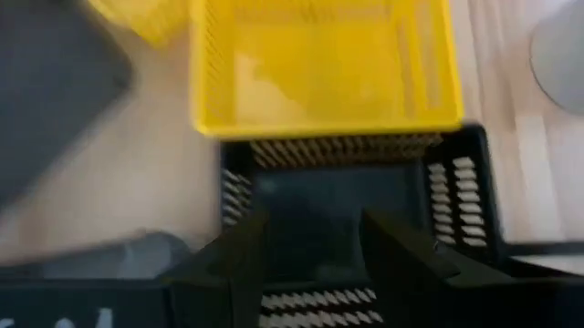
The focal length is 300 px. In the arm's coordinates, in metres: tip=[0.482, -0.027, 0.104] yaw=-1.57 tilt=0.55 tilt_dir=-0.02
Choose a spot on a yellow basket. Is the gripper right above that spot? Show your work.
Yellow basket: at (313, 67)
Where the gripper would land: (302, 220)
Offset right in the picture ≈ 0.009 m
Offset up in the picture ≈ 0.118 m
Picture right, in the arm's axes = (cos(yaw), sin(yaw)) = (cos(-1.57), sin(-1.57)) = (0.001, -1.000)
Picture up, in the arm's axes = (-sin(yaw), cos(yaw)) = (1.000, 0.001)
Move = offset right × picture right + offset up × picture up = 0.009 × (0.001, -1.000) + 0.118 × (1.000, 0.001) = (0.118, -0.009) m
Target = tip + move = (0.482, -0.027) + (0.118, -0.009) = (0.600, -0.036) m
Distance to move = √(0.118² + (-0.009)²) = 0.118 m
Lined up (within 0.02 m)? 0.118 ≥ 0.02, so no
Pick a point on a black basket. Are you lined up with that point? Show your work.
Black basket: at (412, 176)
Where the gripper would land: (302, 220)
Offset right in the picture ≈ 0.083 m
Offset up in the picture ≈ 0.033 m
Picture right, in the arm's axes = (cos(yaw), sin(yaw)) = (cos(-1.57), sin(-1.57)) = (0.001, -1.000)
Picture up, in the arm's axes = (-sin(yaw), cos(yaw)) = (1.000, 0.001)
Move = offset right × picture right + offset up × picture up = 0.083 × (0.001, -1.000) + 0.033 × (1.000, 0.001) = (0.033, -0.083) m
Target = tip + move = (0.482, -0.027) + (0.033, -0.083) = (0.515, -0.110) m
Distance to move = √(0.033² + (-0.083)²) = 0.089 m
Lined up (within 0.02 m)? 0.089 ≥ 0.02, so no
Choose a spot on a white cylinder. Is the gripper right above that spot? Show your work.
White cylinder: at (558, 35)
Where the gripper would land: (302, 220)
Offset right in the picture ≈ 0.189 m
Offset up in the picture ≈ 0.135 m
Picture right, in the arm's axes = (cos(yaw), sin(yaw)) = (cos(-1.57), sin(-1.57)) = (0.001, -1.000)
Picture up, in the arm's axes = (-sin(yaw), cos(yaw)) = (1.000, 0.001)
Move = offset right × picture right + offset up × picture up = 0.189 × (0.001, -1.000) + 0.135 × (1.000, 0.001) = (0.135, -0.189) m
Target = tip + move = (0.482, -0.027) + (0.135, -0.189) = (0.617, -0.216) m
Distance to move = √(0.135² + (-0.189)²) = 0.232 m
Lined up (within 0.02 m)? 0.232 ≥ 0.02, so no
